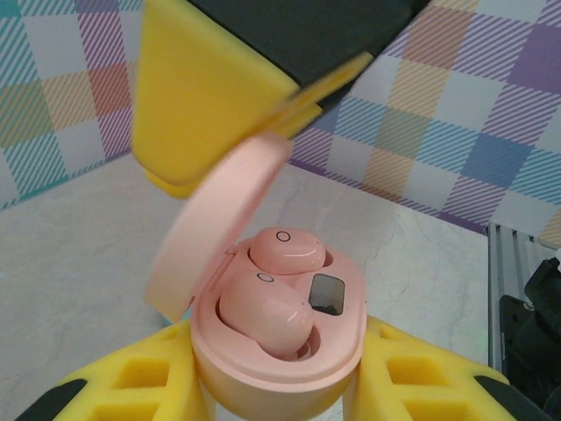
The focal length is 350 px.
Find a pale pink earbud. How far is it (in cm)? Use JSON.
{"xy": [281, 250], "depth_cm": 9.1}
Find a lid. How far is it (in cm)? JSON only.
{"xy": [221, 208], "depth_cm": 6.2}
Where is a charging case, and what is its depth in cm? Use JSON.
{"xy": [258, 386], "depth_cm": 6.2}
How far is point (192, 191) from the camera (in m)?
0.104
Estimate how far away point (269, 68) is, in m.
0.065
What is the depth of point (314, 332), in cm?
7.4
